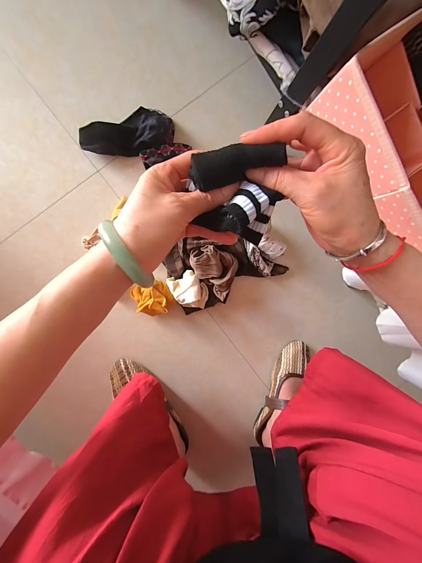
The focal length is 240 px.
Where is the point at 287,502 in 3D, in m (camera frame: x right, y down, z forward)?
(0.090, 0.261, 0.289)

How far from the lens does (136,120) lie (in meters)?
0.45

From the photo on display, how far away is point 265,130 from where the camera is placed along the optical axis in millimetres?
186

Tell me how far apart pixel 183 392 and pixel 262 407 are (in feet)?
0.60

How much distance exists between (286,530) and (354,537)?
7.2cm

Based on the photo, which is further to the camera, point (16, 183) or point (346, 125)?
point (16, 183)

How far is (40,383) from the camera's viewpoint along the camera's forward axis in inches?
8.16

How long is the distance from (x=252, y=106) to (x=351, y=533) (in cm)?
62.4

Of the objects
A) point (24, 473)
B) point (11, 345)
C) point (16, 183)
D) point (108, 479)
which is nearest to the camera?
point (11, 345)

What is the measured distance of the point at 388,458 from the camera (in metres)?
0.26

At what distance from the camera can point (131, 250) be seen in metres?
0.19

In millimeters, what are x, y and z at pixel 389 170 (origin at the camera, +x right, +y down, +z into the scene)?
(205, -128, 282)

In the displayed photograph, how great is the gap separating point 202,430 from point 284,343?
26.7cm

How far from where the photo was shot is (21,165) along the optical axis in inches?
17.79

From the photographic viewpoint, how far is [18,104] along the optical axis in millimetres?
437

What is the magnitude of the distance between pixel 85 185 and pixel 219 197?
1.209 feet

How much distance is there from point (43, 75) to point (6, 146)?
141 millimetres

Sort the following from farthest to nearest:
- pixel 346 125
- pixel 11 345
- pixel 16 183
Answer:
1. pixel 16 183
2. pixel 346 125
3. pixel 11 345

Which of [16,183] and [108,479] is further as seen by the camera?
[16,183]

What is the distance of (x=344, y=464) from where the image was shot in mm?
271

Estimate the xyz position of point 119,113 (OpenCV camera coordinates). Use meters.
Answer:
(-0.169, -0.311, 0.454)

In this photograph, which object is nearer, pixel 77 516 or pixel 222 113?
pixel 77 516

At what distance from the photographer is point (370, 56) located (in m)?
0.26
